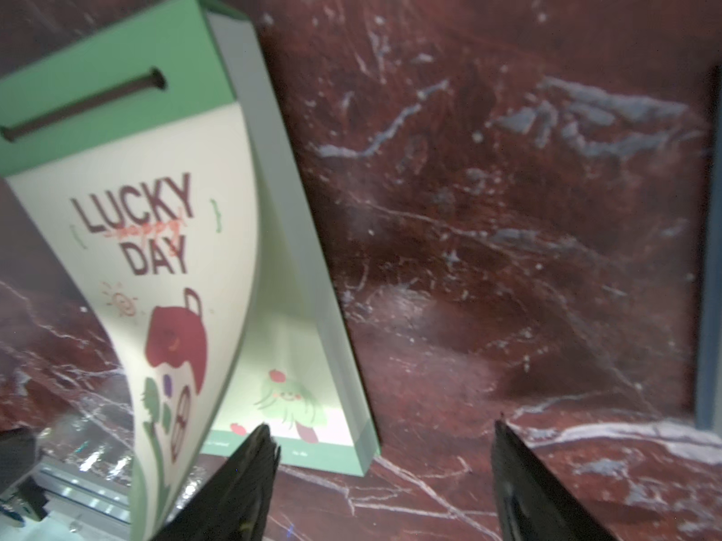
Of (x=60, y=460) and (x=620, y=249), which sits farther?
(x=60, y=460)

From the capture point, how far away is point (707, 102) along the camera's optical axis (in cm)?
5.6

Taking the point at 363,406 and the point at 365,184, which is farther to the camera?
the point at 363,406

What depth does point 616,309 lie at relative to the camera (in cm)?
7.9

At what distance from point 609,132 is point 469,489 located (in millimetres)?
135

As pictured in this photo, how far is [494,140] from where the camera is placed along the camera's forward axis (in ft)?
0.233

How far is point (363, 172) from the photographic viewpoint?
0.084 meters

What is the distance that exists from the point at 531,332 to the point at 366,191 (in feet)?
0.208

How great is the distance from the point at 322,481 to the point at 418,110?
0.545 feet

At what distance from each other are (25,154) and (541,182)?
0.154 meters

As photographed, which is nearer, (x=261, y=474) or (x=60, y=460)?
(x=261, y=474)

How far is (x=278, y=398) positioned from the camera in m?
0.118

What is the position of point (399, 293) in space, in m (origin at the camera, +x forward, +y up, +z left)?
(0.097, -0.007, -0.013)

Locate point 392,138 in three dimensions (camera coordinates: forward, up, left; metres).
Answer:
(0.078, 0.032, -0.008)

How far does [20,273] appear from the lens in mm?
152

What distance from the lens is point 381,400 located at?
12.1cm

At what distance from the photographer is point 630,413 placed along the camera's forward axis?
9.2 cm
